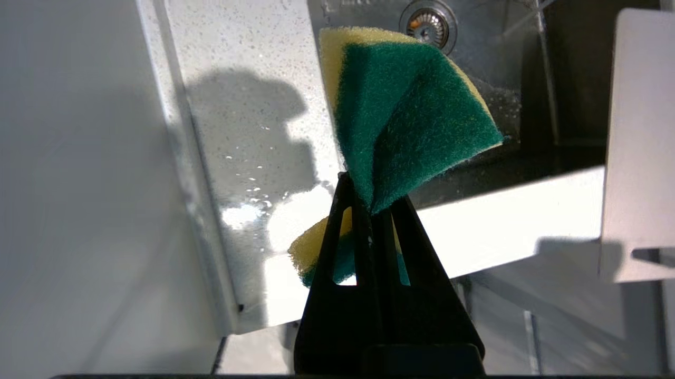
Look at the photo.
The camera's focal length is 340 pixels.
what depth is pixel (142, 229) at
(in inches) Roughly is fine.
About 10 in.
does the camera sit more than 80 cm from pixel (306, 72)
no
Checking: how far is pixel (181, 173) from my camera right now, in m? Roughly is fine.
0.35 m.
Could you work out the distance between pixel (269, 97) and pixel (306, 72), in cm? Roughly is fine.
It's about 5 cm.
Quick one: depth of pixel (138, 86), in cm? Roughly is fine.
Close to 29 cm.
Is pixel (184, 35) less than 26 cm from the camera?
no
